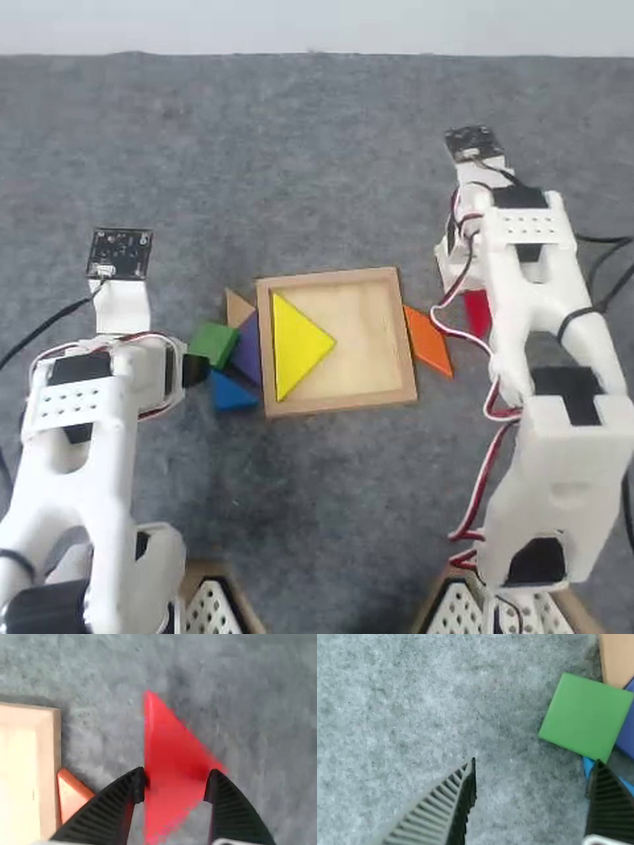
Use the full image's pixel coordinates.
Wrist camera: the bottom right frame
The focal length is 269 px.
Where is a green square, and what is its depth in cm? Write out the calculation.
Position in the image: (587, 717)
Opposite edges: (551, 701), (620, 729)
Size in pixels = sqrt((620 - 551)^2 + (729 - 701)^2) = 74 px
Real size ≈ 3.5 cm
Depth = focal length * real size / size in pixels = 269 * 3.5 / 74 = 12.7 cm
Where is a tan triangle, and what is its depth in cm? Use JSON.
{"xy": [619, 649], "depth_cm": 13.3}
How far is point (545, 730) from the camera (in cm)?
13.1
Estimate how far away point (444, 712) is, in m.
0.146
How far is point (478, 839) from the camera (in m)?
0.150
